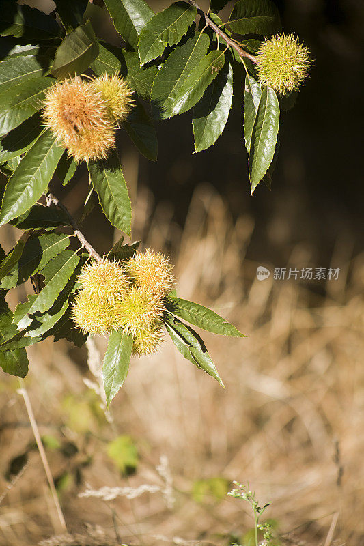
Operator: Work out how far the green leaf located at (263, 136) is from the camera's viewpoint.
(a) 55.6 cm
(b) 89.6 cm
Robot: a
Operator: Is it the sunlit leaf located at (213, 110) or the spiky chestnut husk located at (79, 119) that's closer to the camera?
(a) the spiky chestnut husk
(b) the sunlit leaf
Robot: a
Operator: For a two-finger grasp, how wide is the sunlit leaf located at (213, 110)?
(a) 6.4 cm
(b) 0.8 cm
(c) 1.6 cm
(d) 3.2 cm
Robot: d
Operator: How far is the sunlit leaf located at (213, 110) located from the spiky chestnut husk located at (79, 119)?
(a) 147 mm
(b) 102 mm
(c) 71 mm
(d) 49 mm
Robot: a
